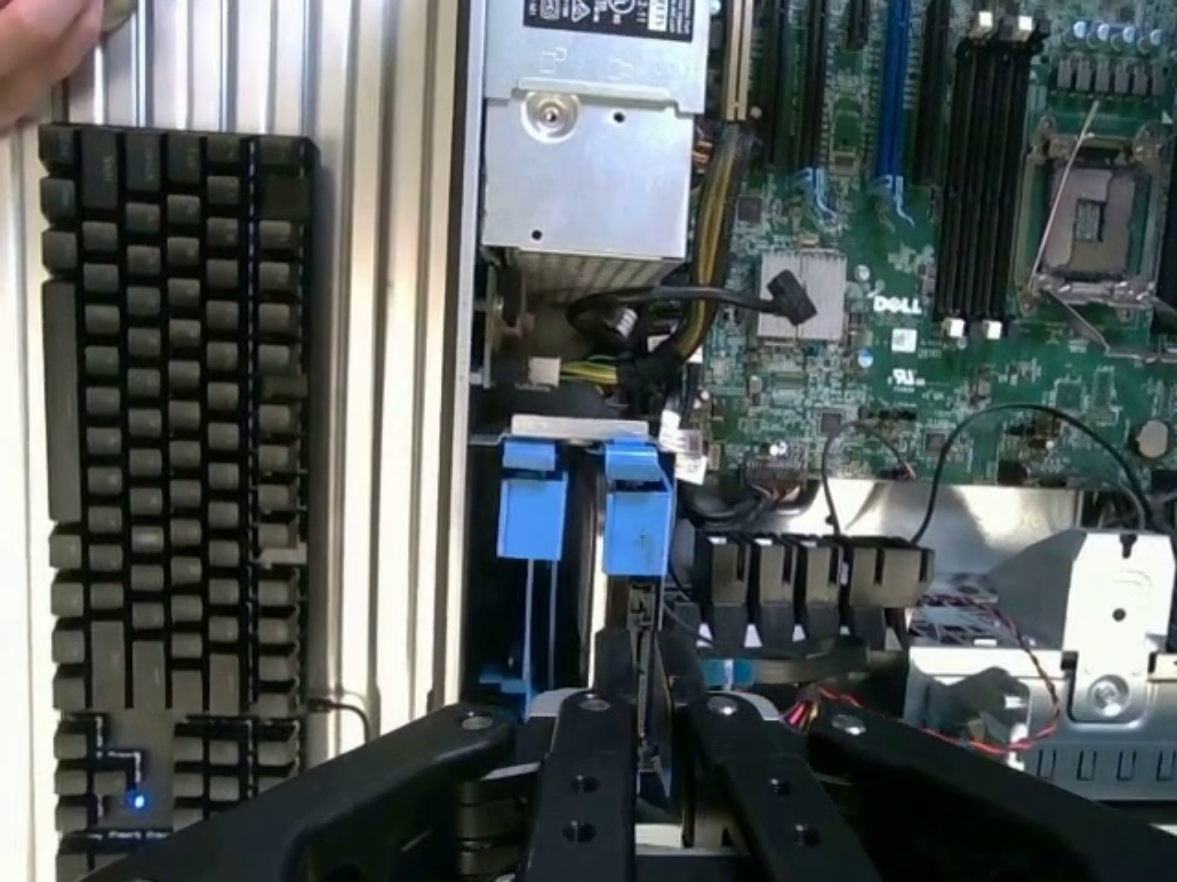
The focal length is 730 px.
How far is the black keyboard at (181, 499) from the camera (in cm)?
34.4
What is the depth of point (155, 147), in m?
0.33
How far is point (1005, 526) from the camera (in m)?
0.41
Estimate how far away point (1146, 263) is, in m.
0.38
